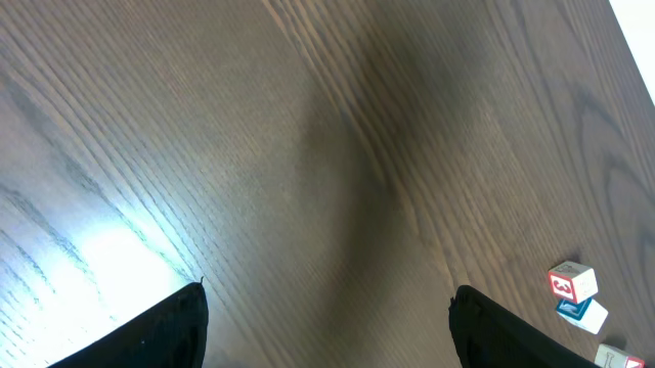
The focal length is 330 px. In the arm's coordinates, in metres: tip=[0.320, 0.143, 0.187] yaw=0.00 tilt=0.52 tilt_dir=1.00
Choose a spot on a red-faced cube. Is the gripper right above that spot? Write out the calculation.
Red-faced cube: pixel (571, 276)
Going straight down, the gripper lands at: (260, 217)
Error right in the picture ≈ 0.325 m
Error up in the picture ≈ -0.069 m
Picture right, in the arm's axes = (cos(yaw), sin(yaw)) = (cos(0.00), sin(0.00)) = (1.000, 0.000)
Picture up, in the arm's axes = (-sin(yaw), cos(yaw)) = (0.000, 1.000)
Move = error right × picture right + error up × picture up = 0.325 × (1.000, 0.000) + (-0.069) × (0.000, 1.000) = (0.325, -0.069) m
New position = tip + move = (0.320, 0.143) + (0.325, -0.069) = (0.645, 0.074) m
Length of the move = √(0.325² + (-0.069)²) = 0.332 m
Lined up (within 0.02 m)? 0.332 ≥ 0.02, so no
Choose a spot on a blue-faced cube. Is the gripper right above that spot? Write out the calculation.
Blue-faced cube: pixel (585, 315)
Going straight down, the gripper lands at: (260, 217)
Error right in the picture ≈ 0.341 m
Error up in the picture ≈ -0.111 m
Picture right, in the arm's axes = (cos(yaw), sin(yaw)) = (cos(0.00), sin(0.00)) = (1.000, 0.000)
Picture up, in the arm's axes = (-sin(yaw), cos(yaw)) = (0.000, 1.000)
Move = error right × picture right + error up × picture up = 0.341 × (1.000, 0.000) + (-0.111) × (0.000, 1.000) = (0.341, -0.111) m
New position = tip + move = (0.320, 0.143) + (0.341, -0.111) = (0.661, 0.032) m
Length of the move = √(0.341² + (-0.111)²) = 0.359 m
Lined up (within 0.02 m)? 0.359 ≥ 0.02, so no
